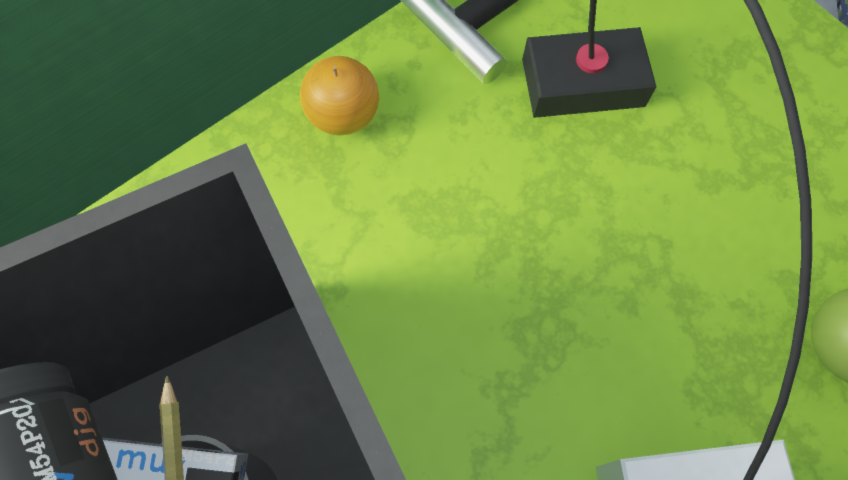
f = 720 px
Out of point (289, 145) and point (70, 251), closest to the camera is point (70, 251).
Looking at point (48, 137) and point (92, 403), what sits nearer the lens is point (92, 403).
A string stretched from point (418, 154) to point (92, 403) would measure 303 millimetres.
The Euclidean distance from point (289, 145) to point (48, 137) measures 346 millimetres.
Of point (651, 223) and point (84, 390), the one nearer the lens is point (84, 390).
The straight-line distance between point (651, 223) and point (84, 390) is 427 millimetres.
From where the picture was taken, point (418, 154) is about 584 millimetres away.
